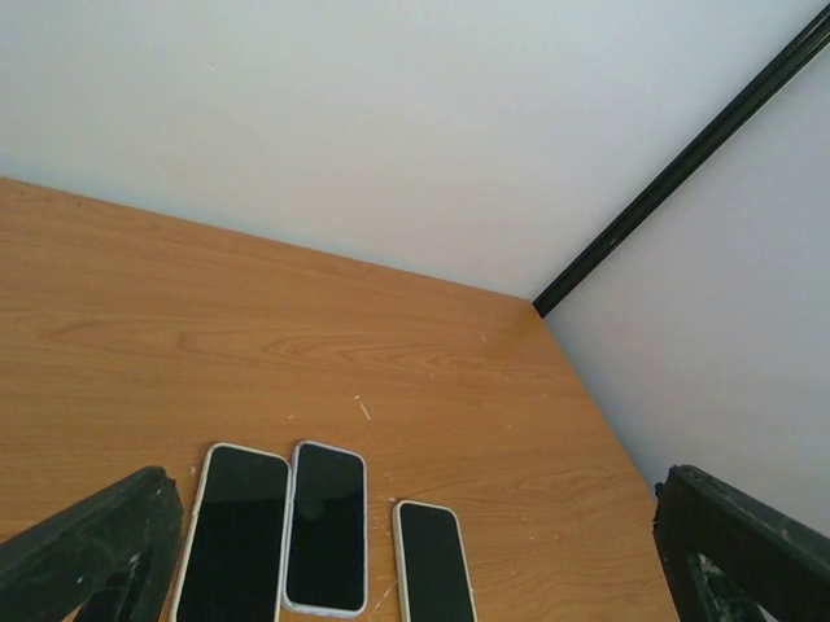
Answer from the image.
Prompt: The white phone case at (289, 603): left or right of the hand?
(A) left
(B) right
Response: (A) left

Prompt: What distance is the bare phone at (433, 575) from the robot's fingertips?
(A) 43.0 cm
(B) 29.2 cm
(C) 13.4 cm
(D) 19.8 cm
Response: (A) 43.0 cm

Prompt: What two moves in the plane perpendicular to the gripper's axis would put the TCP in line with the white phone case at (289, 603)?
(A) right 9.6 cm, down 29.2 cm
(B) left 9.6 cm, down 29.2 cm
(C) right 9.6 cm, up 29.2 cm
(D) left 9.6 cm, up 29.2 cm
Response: (B) left 9.6 cm, down 29.2 cm

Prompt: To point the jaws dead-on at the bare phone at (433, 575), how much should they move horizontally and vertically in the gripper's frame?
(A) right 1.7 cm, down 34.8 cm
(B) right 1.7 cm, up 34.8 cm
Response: (A) right 1.7 cm, down 34.8 cm

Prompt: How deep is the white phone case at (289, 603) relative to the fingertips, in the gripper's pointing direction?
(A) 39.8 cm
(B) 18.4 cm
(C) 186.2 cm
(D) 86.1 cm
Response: (B) 18.4 cm

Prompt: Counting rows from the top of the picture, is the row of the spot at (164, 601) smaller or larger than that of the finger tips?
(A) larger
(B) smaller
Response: (A) larger

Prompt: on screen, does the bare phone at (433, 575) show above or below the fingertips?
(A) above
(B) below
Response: (B) below

